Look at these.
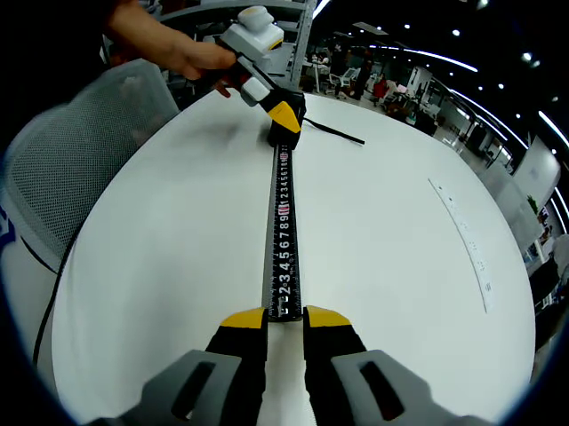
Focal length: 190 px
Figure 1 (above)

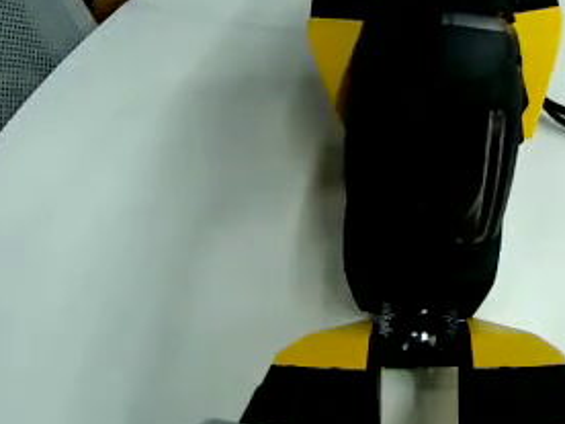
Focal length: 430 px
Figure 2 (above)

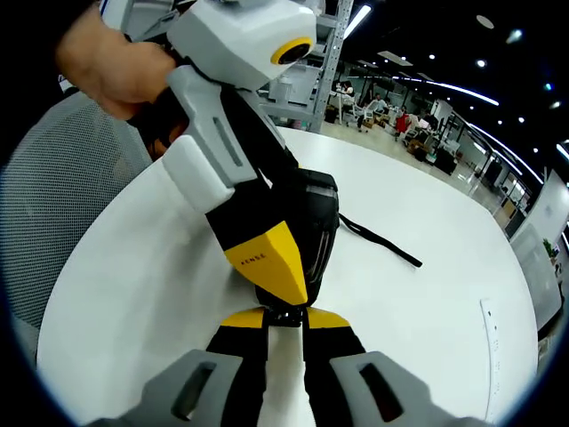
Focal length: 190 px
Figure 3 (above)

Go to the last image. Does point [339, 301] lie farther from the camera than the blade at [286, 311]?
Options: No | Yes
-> Yes
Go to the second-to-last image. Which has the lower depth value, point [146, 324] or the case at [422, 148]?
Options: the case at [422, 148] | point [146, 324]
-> the case at [422, 148]
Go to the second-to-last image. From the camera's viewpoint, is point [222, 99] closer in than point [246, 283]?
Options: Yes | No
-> No
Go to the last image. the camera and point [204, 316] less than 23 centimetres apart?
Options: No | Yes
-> Yes
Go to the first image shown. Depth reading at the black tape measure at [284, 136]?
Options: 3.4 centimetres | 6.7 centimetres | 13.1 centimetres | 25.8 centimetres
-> 25.8 centimetres
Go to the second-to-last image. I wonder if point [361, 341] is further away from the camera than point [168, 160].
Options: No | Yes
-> No
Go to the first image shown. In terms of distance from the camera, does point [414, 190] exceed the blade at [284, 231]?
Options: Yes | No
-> Yes
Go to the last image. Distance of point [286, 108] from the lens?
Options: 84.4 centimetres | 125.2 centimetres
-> 84.4 centimetres
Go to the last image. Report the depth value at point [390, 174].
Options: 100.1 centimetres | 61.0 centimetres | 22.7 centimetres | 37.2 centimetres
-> 37.2 centimetres
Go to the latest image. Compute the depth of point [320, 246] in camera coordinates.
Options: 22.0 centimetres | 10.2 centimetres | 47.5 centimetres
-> 10.2 centimetres
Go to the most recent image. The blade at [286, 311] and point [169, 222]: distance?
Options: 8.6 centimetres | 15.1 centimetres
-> 15.1 centimetres
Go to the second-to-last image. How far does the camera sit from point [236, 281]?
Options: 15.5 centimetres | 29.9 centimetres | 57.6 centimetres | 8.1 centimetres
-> 15.5 centimetres
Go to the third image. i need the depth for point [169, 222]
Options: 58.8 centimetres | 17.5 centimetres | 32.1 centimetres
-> 17.5 centimetres
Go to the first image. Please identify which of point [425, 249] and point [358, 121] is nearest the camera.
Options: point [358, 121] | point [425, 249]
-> point [425, 249]
